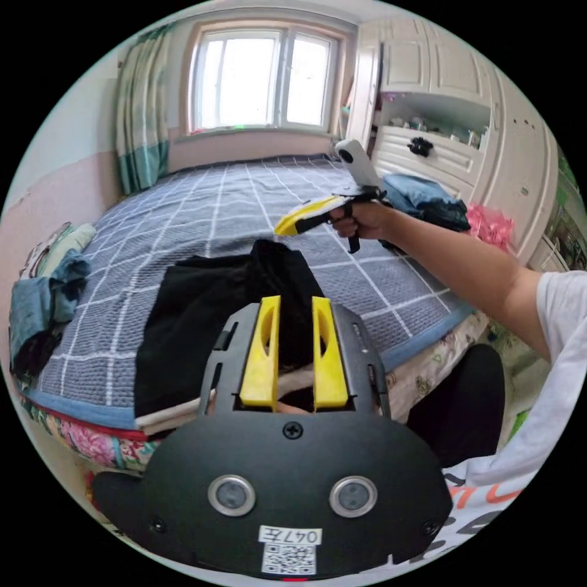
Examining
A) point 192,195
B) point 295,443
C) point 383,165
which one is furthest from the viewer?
point 383,165

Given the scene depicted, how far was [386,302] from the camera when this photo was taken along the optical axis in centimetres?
39.9

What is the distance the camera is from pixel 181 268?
36.7 cm

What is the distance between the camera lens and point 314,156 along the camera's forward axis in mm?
1814

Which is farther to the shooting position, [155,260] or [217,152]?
[217,152]

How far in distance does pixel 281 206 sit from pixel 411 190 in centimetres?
57.3

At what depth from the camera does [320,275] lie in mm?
445

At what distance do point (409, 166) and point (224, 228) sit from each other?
5.189 ft

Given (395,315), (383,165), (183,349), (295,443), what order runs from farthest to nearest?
(383,165) > (395,315) > (183,349) > (295,443)

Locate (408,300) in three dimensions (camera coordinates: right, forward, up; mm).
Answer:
(308, 409, -6)

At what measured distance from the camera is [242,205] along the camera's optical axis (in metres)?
0.73

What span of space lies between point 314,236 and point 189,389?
1.843ft

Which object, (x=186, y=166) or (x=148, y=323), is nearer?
(x=148, y=323)

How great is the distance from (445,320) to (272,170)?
172.9 cm

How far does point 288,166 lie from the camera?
1581 millimetres

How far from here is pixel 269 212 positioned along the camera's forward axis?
2.302 ft

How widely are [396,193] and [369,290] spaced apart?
1.393 feet

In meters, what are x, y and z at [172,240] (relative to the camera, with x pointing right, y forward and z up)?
(-0.438, 0.498, 0.205)

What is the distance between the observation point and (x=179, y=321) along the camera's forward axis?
287mm

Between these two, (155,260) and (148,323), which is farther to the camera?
(155,260)

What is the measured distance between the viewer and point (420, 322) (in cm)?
36.3

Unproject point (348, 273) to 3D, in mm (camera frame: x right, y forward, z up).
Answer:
(147, 460, 68)

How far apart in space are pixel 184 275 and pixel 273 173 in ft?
4.63
